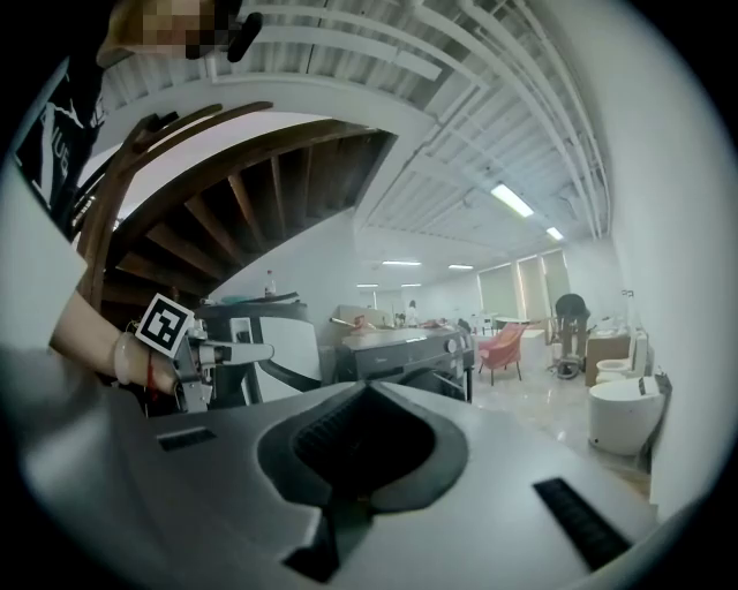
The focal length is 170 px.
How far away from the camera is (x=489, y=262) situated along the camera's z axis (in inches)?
171.17

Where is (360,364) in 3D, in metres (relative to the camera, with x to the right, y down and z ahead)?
(-0.044, 0.264, 0.637)

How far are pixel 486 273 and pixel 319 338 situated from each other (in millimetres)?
4998

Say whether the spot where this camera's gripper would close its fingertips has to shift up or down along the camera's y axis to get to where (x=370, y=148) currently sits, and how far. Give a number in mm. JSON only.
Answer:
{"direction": "up", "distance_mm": 1485}

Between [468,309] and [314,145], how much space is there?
5072 mm

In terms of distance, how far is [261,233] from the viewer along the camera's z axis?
1.541 meters

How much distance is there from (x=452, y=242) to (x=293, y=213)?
364.1 centimetres

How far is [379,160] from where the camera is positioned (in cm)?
146.4

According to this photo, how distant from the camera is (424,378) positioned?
68.1 cm

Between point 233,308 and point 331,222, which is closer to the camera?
point 233,308

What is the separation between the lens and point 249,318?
58.7cm

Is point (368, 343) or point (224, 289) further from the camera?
point (224, 289)

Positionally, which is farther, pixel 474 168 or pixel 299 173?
pixel 474 168

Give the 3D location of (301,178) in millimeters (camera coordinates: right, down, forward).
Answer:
(-569, -956, 1183)

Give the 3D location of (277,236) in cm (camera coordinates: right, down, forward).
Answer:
(-106.8, -67.0, 175.5)

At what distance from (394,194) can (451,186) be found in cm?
81.7

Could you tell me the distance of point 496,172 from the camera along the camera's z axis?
1530 mm

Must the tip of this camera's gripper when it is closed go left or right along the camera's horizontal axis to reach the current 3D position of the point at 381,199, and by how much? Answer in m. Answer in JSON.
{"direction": "right", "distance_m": 0.122}

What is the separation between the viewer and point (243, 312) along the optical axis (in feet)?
1.909

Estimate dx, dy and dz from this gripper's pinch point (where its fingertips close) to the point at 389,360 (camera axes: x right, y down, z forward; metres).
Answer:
(0.077, 0.208, 0.571)

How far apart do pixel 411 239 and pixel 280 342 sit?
11.762 ft

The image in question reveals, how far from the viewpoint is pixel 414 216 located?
2.909 m

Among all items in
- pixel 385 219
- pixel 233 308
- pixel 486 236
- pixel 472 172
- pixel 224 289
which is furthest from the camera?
pixel 486 236

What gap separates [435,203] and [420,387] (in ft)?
9.101

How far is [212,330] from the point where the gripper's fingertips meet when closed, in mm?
706

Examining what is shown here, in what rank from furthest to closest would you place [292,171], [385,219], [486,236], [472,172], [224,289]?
[486,236]
[385,219]
[472,172]
[224,289]
[292,171]

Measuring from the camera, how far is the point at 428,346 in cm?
75.6
